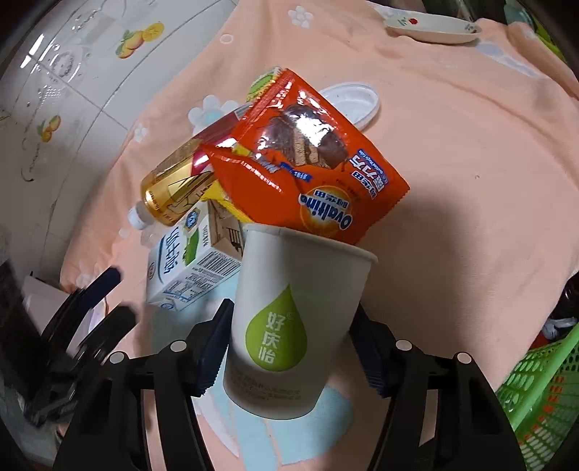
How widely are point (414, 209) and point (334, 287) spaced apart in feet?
0.294

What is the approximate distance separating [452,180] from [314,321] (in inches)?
5.05

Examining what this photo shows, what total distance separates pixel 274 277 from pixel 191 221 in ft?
0.432

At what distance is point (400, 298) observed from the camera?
111 millimetres

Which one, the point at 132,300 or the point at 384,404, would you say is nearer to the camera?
the point at 384,404

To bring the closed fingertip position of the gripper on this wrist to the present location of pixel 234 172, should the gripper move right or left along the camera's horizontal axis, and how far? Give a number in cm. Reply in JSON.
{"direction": "left", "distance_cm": 3.1}

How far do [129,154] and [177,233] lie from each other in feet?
0.931

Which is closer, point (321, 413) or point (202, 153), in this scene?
point (321, 413)

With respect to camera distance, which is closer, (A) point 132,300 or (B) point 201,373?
(B) point 201,373

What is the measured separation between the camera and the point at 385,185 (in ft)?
0.406

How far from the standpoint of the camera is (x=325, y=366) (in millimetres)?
82

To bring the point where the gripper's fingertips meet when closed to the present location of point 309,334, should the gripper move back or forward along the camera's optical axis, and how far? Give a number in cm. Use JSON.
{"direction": "back", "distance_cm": 5.4}

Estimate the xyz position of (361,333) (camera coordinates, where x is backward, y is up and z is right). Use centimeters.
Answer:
(-8.7, -3.8, 3.2)

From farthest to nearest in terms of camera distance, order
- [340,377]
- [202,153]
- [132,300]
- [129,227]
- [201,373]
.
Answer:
[129,227] > [132,300] > [202,153] > [340,377] > [201,373]

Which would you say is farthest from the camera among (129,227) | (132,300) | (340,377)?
(129,227)

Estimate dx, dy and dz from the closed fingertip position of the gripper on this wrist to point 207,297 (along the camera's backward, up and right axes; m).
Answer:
(-0.065, -0.011, -0.076)

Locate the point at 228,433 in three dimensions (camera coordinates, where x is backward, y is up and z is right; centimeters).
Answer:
(-12.6, -15.0, -4.8)

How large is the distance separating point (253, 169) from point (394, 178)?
0.280ft

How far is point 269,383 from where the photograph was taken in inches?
2.97

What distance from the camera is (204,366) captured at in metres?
0.069

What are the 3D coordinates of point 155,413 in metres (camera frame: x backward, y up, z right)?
(-0.169, -0.195, -0.154)

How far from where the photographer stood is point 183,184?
0.565 ft

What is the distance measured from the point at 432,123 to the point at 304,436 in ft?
0.813

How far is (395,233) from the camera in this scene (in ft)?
0.415

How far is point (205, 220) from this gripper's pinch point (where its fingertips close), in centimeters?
9.4

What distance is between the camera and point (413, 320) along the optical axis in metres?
0.102

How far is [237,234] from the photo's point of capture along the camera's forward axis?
0.186 meters
